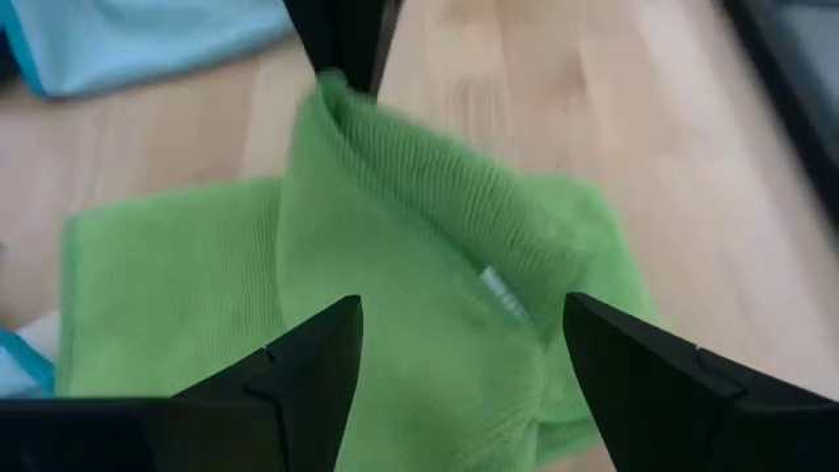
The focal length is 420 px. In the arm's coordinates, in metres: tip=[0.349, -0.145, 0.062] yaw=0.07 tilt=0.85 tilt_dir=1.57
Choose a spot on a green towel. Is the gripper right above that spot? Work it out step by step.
Green towel: pixel (205, 266)
Where the gripper would land: (443, 342)
Offset right in the picture ≈ -0.091 m
Offset up in the picture ≈ 0.031 m
Picture right, in the arm's axes = (cos(yaw), sin(yaw)) = (cos(0.07), sin(0.07)) = (0.998, 0.070)
Picture up, in the arm's axes = (-sin(yaw), cos(yaw)) = (-0.070, 0.998)
Move = offset right × picture right + offset up × picture up = -0.091 × (0.998, 0.070) + 0.031 × (-0.070, 0.998) = (-0.093, 0.025) m
New position = tip + move = (0.349, -0.145) + (-0.093, 0.025) = (0.256, -0.120) m
Distance to move = √((-0.093)² + 0.025²) = 0.096 m
Lined up (within 0.02 m)? 0.096 ≥ 0.02, so no
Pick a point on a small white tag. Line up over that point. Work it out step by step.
Small white tag: pixel (490, 277)
Where the gripper would land: (443, 342)
Offset right in the picture ≈ 0.013 m
Offset up in the picture ≈ 0.017 m
Picture right, in the arm's axes = (cos(yaw), sin(yaw)) = (cos(0.07), sin(0.07)) = (0.998, 0.070)
Picture up, in the arm's axes = (-sin(yaw), cos(yaw)) = (-0.070, 0.998)
Move = offset right × picture right + offset up × picture up = 0.013 × (0.998, 0.070) + 0.017 × (-0.070, 0.998) = (0.012, 0.018) m
New position = tip + move = (0.349, -0.145) + (0.012, 0.018) = (0.361, -0.127) m
Distance to move = √(0.012² + 0.018²) = 0.022 m
Lined up already (within 0.02 m)? 0.022 ≥ 0.02, so no
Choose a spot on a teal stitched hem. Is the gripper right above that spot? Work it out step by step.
Teal stitched hem: pixel (28, 59)
Where the gripper would land: (443, 342)
Offset right in the picture ≈ -0.192 m
Offset up in the picture ≈ 0.130 m
Picture right, in the arm's axes = (cos(yaw), sin(yaw)) = (cos(0.07), sin(0.07)) = (0.998, 0.070)
Picture up, in the arm's axes = (-sin(yaw), cos(yaw)) = (-0.070, 0.998)
Move = offset right × picture right + offset up × picture up = -0.192 × (0.998, 0.070) + 0.130 × (-0.070, 0.998) = (-0.201, 0.116) m
New position = tip + move = (0.349, -0.145) + (-0.201, 0.116) = (0.148, -0.029) m
Distance to move = √((-0.201)² + 0.116²) = 0.232 m
Lined up (within 0.02 m)? 0.232 ≥ 0.02, so no
